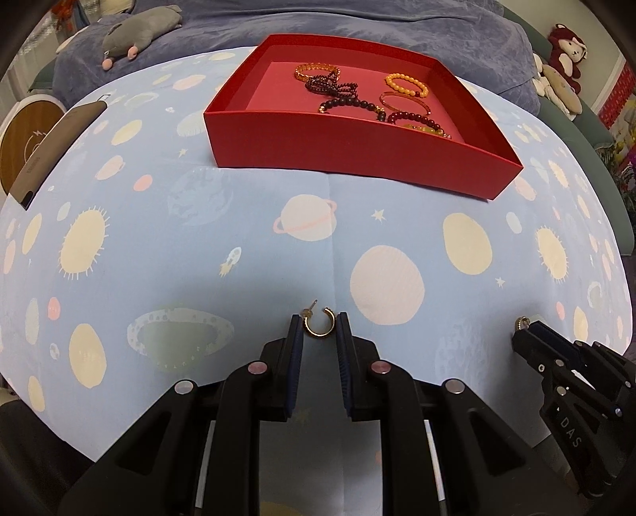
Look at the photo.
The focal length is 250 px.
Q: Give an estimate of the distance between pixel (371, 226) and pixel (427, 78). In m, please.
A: Just about 0.302 m.
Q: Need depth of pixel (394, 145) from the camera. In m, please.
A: Pixel (394, 145) sits about 0.141 m away.
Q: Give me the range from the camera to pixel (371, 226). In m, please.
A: Somewhere near 0.156 m.
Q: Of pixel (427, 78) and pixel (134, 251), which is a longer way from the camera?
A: That would be pixel (427, 78).
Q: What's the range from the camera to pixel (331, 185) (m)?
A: Somewhere near 0.167 m.
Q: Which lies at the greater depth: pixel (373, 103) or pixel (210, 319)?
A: Pixel (373, 103) is more distant.
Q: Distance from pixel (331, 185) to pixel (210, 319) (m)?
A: Just about 0.118 m.
